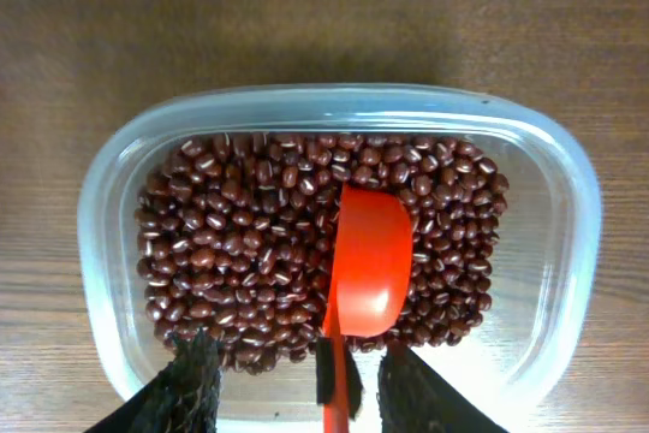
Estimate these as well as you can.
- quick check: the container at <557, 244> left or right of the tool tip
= right
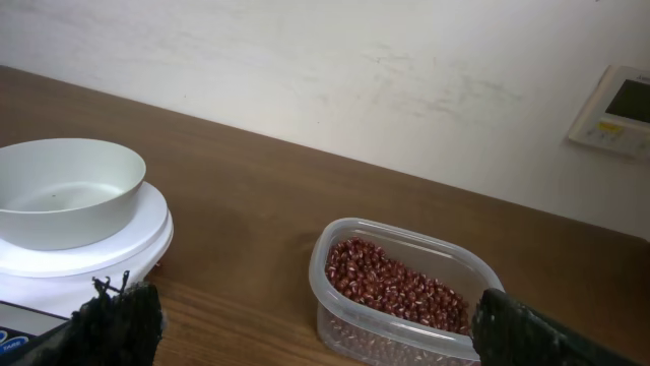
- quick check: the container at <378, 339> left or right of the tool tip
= right
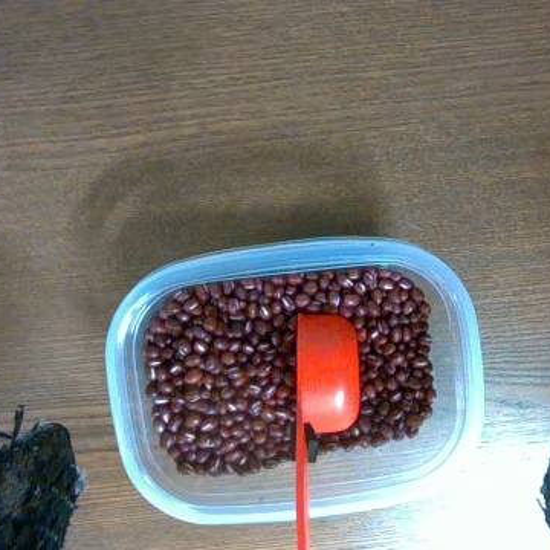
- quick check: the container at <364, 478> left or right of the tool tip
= right
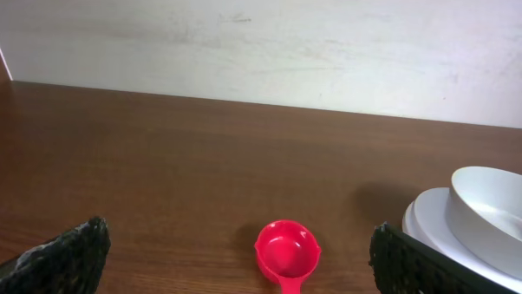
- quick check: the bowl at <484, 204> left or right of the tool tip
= right
